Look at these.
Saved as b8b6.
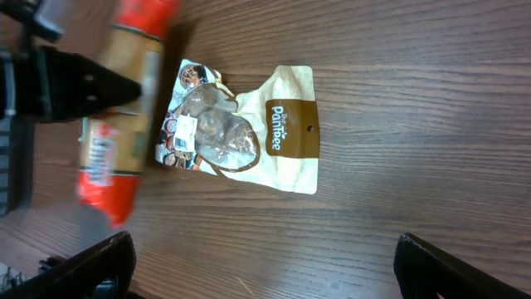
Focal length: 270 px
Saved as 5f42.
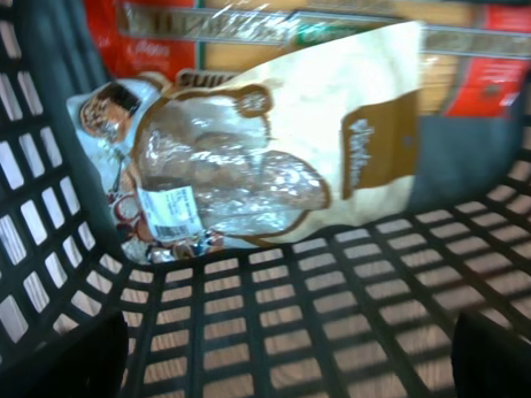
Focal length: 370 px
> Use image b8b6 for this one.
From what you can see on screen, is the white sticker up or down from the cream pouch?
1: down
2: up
1
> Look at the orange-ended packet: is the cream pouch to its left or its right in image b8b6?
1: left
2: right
2
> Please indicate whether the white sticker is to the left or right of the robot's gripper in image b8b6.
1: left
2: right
1
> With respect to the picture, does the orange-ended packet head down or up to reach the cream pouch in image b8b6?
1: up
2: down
1
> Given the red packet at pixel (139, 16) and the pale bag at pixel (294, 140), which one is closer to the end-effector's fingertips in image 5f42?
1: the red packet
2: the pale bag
2
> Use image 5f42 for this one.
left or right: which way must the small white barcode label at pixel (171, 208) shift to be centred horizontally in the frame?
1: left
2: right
2
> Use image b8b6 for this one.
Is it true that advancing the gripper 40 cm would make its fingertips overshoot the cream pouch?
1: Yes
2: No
1
